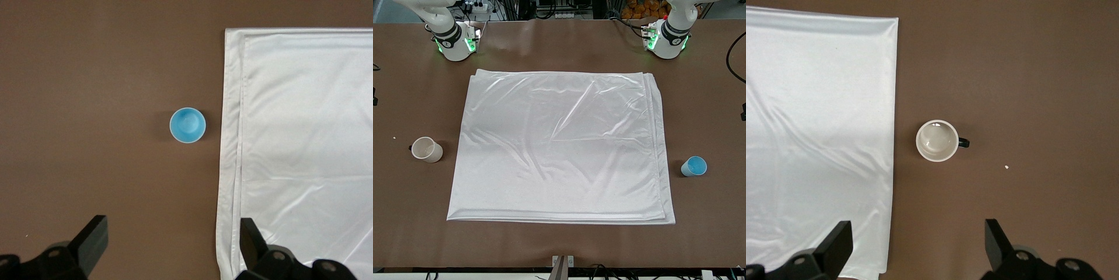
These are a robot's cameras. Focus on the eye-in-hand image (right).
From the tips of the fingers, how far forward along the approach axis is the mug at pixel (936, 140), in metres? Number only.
0.424
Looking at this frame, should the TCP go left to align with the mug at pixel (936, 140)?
no
